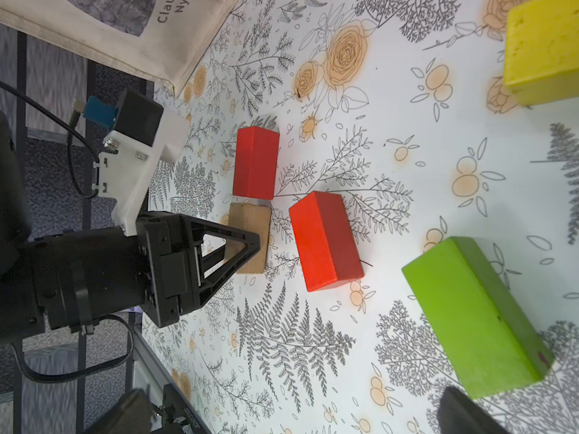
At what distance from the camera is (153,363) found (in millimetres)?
528

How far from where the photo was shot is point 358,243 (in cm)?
21.0

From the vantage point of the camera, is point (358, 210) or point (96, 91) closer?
point (358, 210)

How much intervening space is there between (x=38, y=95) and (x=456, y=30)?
60.3 cm

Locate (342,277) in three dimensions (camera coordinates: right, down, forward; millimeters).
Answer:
(34, 37, 188)

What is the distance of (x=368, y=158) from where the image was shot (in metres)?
0.207

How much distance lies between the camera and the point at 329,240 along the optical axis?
195 millimetres

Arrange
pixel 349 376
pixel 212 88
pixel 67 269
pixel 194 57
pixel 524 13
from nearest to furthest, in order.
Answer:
1. pixel 524 13
2. pixel 67 269
3. pixel 349 376
4. pixel 212 88
5. pixel 194 57

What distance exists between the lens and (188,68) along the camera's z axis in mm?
432

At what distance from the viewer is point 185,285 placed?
0.198 metres

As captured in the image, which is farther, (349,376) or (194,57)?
(194,57)

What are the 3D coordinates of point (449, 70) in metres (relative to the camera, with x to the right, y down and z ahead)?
(0.089, -0.076, 0.170)

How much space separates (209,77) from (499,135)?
0.352 metres

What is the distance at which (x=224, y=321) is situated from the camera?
0.341m

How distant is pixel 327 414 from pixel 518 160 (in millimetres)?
200

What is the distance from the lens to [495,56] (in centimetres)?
15.4

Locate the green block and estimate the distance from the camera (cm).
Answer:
(476, 316), 12.5 cm

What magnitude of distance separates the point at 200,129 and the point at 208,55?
0.089 meters
